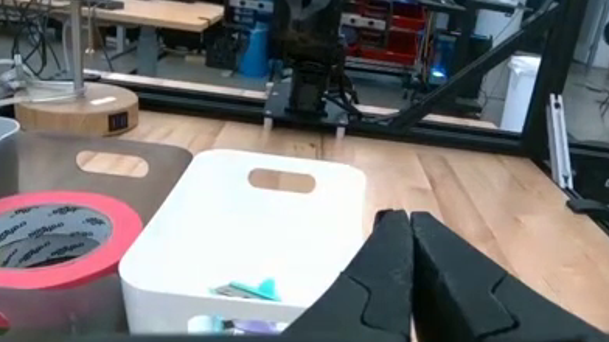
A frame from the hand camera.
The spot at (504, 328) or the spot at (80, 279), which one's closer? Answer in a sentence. The spot at (504, 328) is nearer.
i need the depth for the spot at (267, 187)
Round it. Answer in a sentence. I'd say 0.47 m.
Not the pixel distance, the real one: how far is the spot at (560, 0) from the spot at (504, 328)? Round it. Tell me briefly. About 0.78 m apart.
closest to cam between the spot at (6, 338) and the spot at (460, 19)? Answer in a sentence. The spot at (6, 338) is in front.
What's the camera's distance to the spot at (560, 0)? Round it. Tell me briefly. Roughly 0.70 m.
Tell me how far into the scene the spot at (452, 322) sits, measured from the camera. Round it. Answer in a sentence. That's 0.07 m.
